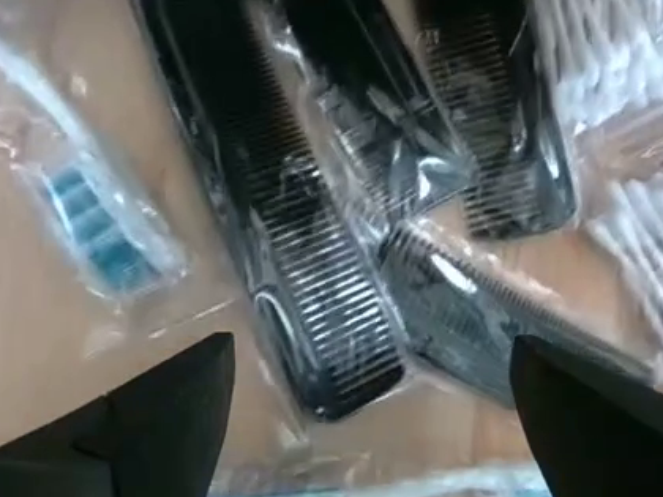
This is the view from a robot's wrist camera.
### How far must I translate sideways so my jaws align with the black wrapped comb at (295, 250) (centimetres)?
Should be 1.8 cm left.

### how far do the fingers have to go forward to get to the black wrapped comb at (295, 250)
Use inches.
Estimated 1.0 in.

